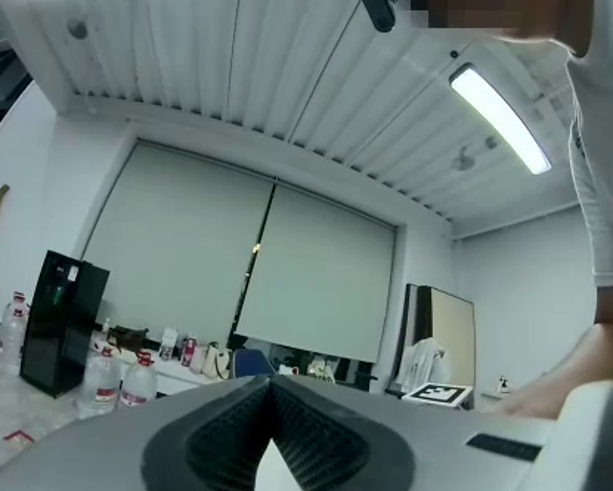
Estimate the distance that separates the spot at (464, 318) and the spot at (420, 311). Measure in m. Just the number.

0.731

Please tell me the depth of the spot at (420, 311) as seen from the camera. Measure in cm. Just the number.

259.4

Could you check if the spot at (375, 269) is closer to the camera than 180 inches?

yep

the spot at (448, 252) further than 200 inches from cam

nope

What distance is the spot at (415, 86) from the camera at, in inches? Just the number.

63.4

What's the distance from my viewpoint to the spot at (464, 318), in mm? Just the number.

2643

